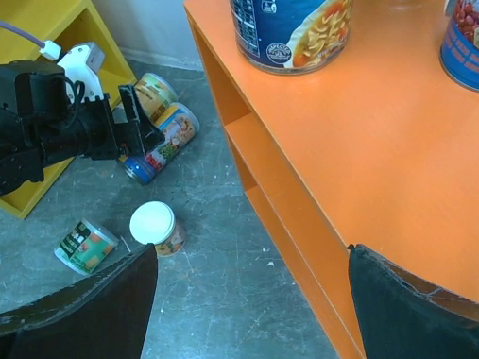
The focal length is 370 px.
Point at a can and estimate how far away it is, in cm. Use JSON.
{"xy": [292, 29], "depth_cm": 22.6}
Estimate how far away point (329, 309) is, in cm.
51.5
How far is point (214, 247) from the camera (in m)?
0.59
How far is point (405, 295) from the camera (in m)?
0.09
